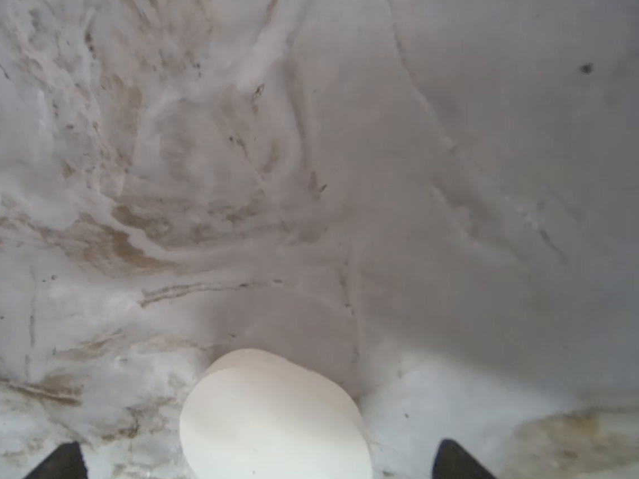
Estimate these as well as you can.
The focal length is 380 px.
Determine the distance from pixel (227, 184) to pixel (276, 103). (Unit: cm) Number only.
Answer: 3.1
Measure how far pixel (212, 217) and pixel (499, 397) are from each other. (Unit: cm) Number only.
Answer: 11.1
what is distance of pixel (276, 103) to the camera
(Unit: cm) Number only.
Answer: 12.9
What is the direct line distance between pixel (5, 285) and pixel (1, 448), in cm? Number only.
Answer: 6.6
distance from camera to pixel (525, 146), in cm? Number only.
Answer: 12.9
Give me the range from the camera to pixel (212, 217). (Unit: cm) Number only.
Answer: 13.1
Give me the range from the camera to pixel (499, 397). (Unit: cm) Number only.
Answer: 13.3
